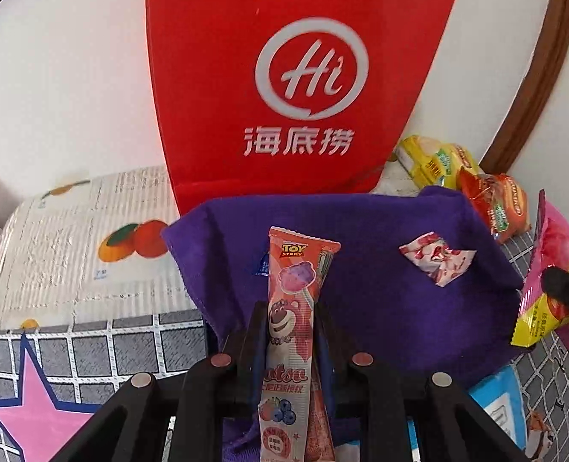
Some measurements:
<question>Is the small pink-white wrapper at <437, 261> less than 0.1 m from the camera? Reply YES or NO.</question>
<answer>NO</answer>
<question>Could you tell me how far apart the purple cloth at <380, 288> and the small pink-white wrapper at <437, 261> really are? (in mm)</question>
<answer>71 mm</answer>
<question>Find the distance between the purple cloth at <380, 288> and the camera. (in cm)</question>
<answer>22.8 cm</answer>
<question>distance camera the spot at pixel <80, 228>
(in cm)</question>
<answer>22.9 cm</answer>
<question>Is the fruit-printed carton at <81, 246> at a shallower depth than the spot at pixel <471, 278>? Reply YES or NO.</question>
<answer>YES</answer>
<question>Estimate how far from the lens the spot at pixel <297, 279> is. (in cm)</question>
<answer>11.4 cm</answer>
